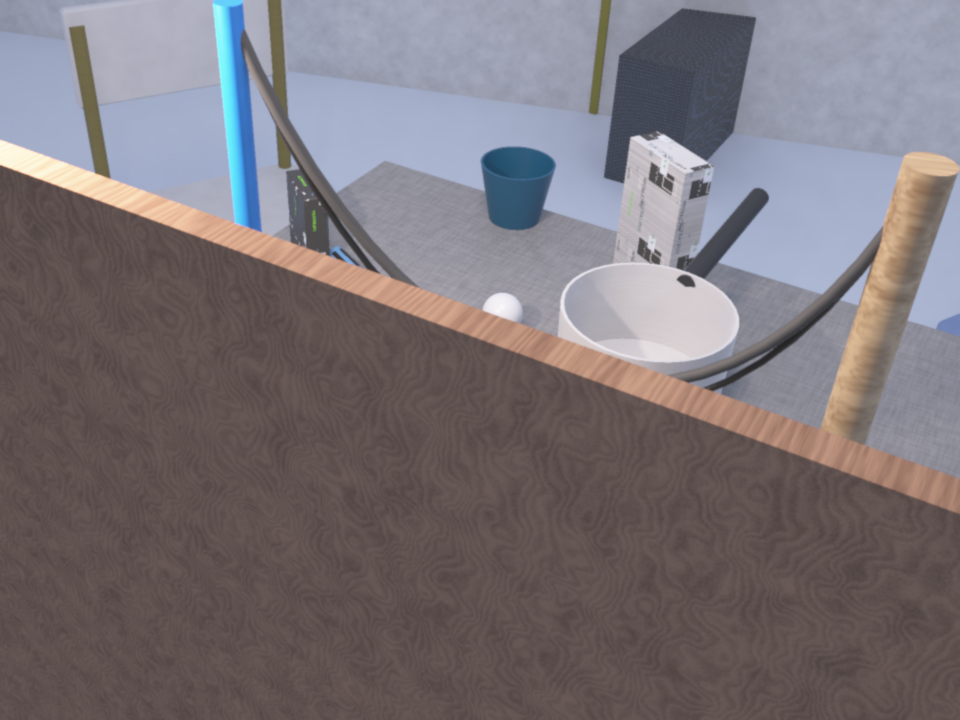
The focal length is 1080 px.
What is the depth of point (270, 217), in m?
2.140
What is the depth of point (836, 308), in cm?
122.2
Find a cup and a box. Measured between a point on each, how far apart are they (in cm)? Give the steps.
Cup: at (516, 195), depth ≈ 129.1 cm
Box: at (306, 215), depth ≈ 118.4 cm
Gap in the image plane ≈ 23.8 cm
Depth gap = 129.1 − 118.4 = 10.7 cm
Distance = √(gap in the image plane² + depth gap²) = √(23.8² + 10.7²) = 26.1 cm
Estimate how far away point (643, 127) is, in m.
3.206
